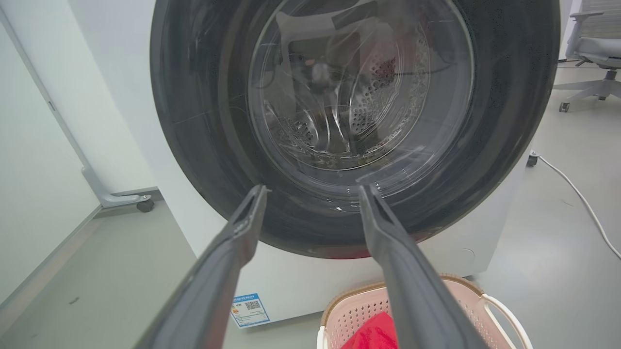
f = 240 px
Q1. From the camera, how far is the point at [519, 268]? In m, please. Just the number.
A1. 0.595

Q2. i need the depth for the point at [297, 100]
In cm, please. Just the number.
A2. 34.7

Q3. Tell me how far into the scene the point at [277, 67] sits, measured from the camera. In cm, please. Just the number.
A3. 30.5

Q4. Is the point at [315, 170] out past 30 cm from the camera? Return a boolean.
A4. True

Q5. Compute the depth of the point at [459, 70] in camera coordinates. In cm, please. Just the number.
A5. 32.4

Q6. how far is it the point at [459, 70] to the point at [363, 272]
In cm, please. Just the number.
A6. 40.6

